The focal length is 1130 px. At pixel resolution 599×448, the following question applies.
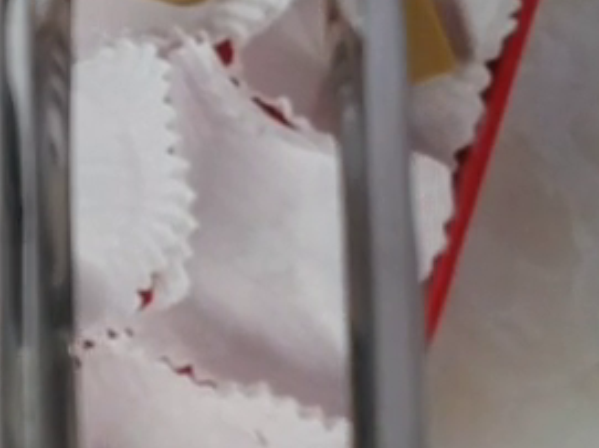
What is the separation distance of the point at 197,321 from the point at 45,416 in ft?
0.545

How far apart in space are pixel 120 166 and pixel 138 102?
0.015 m

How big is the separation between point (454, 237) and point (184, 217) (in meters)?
0.057

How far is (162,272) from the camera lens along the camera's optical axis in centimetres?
23.4

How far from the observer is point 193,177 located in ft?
0.769

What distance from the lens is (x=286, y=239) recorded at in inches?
9.85

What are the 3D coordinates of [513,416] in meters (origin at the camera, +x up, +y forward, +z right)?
(-0.045, 0.260, 0.050)

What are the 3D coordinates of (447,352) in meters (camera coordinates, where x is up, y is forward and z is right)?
(-0.030, 0.261, 0.034)

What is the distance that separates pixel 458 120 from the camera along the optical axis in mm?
238

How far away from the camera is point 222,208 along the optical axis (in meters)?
0.244

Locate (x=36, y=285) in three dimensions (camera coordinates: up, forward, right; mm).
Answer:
(-5, 82, -19)

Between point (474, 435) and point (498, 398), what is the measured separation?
0.010m

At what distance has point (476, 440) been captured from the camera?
0.259 meters

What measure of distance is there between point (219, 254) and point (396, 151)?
161mm

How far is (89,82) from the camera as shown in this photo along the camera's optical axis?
9.34 inches

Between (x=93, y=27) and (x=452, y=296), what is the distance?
10.3 cm

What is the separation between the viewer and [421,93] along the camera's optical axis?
0.793 ft

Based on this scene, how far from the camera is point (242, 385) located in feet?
0.774
